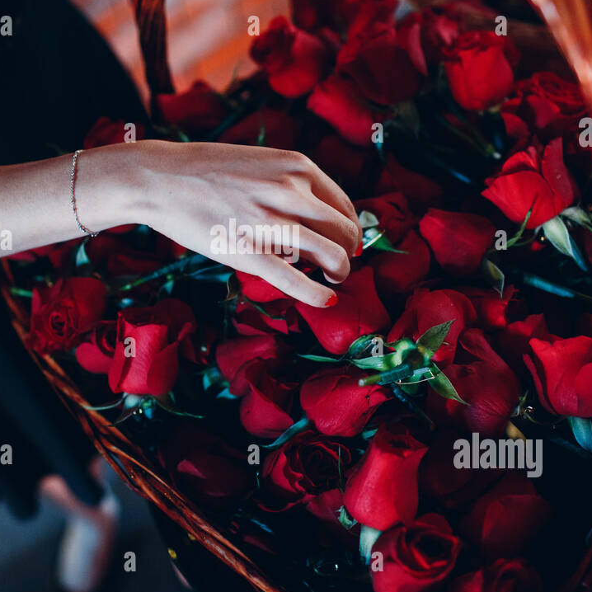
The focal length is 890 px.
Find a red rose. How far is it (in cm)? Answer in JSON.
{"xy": [579, 377], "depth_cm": 46.5}
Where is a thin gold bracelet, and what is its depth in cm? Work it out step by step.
Position in the image: (73, 196)
Endpoints: (72, 152), (87, 237)
Size in pixels = √((87 − 72)² + (237 − 152)²) = 86 px
Real size ≈ 5.3 cm
Depth = focal length × real size / size in pixels = 890 × 5.3 / 86 = 54.8 cm
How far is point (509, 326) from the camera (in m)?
0.503
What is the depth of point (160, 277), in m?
0.582
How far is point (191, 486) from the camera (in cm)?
52.1
